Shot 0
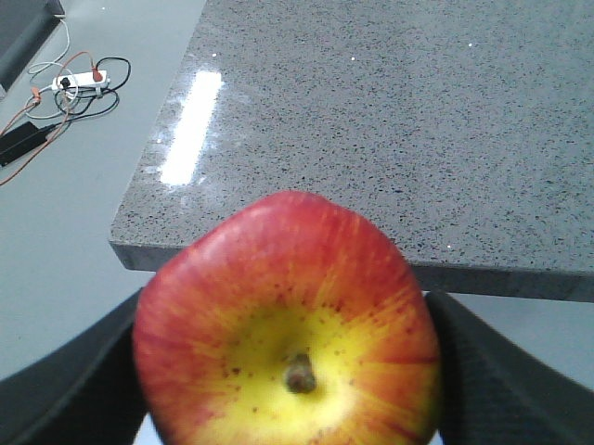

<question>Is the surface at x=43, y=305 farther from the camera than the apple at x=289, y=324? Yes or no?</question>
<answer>yes</answer>
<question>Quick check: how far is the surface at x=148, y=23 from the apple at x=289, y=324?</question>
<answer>239.0 cm</answer>
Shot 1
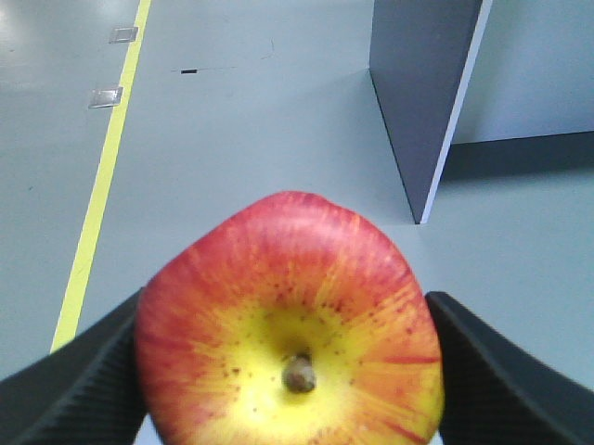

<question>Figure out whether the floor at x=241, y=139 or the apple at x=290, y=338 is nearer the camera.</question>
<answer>the apple</answer>
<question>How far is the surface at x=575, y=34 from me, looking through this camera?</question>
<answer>125.0 cm</answer>
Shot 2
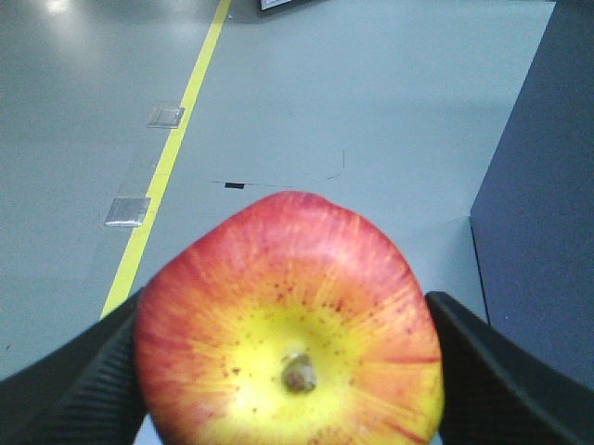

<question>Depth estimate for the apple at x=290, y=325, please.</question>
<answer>10.1 cm</answer>
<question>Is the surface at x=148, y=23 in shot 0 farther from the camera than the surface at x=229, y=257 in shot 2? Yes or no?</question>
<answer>yes</answer>
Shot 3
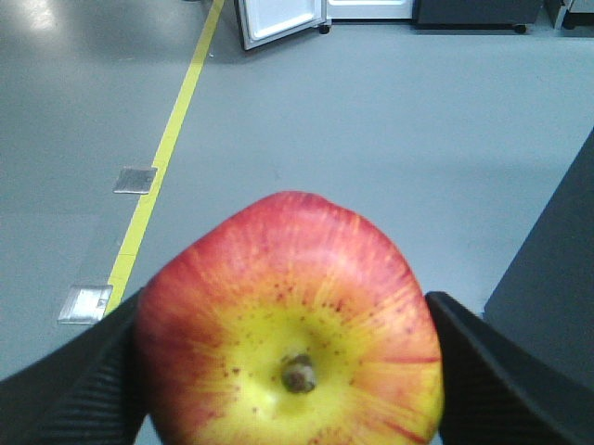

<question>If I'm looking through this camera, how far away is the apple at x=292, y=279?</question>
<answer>9.9 cm</answer>
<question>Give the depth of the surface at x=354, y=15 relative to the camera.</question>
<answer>201.6 cm</answer>
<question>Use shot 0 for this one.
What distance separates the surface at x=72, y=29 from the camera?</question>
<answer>219.1 cm</answer>
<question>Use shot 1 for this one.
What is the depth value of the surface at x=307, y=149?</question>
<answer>155.6 cm</answer>
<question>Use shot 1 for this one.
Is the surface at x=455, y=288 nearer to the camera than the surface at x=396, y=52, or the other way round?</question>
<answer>the surface at x=455, y=288</answer>
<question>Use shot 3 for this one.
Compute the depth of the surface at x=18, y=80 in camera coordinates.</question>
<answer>192.7 cm</answer>
